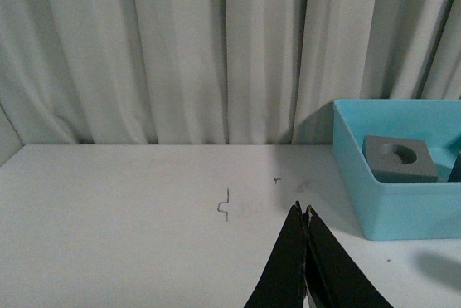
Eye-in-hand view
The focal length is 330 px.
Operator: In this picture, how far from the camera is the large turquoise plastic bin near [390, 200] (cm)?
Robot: 39.0
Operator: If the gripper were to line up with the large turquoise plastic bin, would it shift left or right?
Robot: right
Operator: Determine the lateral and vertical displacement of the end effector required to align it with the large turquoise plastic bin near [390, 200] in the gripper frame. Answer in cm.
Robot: right: 13.9 and down: 18.9
